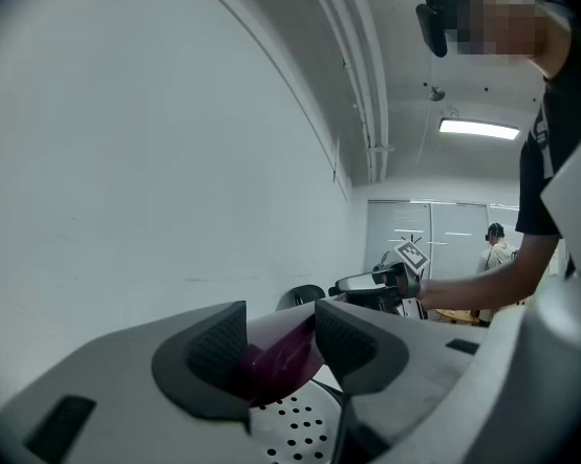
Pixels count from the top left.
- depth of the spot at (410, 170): 248cm
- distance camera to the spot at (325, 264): 154cm
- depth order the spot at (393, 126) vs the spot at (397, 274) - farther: the spot at (393, 126)
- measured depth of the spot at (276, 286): 79cm
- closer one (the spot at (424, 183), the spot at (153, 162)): the spot at (153, 162)
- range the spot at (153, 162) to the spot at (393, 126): 340cm
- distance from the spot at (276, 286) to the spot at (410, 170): 323cm
